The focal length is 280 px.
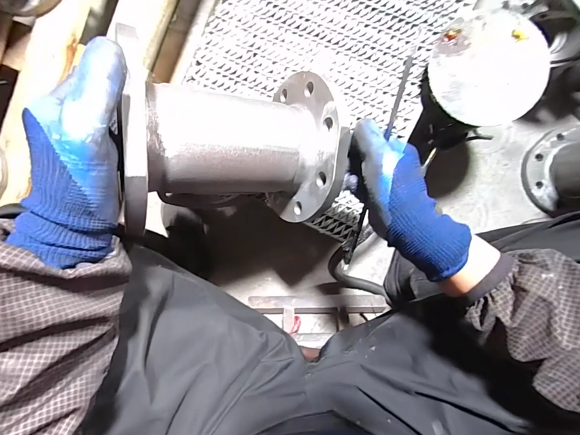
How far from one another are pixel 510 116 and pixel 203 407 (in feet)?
1.818

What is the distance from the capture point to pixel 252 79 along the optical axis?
1.560 ft

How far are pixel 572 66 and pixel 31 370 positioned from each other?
3.121ft

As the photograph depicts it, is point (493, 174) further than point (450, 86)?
Yes

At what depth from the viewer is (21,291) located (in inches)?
6.63

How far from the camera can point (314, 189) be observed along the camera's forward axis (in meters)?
0.344

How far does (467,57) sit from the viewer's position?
1.356 ft

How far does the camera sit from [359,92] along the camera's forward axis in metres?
0.469

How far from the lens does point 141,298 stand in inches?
10.98

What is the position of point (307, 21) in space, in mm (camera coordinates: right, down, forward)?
(28, -329, 472)

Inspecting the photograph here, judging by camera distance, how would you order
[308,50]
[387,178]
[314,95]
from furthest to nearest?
[308,50], [314,95], [387,178]

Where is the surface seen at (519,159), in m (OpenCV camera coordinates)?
(0.515, -0.131, 0.646)

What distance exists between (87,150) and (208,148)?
0.114 meters

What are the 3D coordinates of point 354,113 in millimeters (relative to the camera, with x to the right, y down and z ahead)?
(107, -174, 472)

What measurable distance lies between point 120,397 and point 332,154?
0.314 m

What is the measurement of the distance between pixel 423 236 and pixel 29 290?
28.9cm

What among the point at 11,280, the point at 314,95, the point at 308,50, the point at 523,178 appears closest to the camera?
the point at 11,280

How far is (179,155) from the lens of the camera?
0.259 metres

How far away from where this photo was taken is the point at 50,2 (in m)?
0.501

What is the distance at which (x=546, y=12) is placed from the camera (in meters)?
0.461

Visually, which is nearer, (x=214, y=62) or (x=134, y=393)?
(x=134, y=393)

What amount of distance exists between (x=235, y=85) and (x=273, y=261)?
1.483ft

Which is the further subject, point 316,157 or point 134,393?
point 316,157
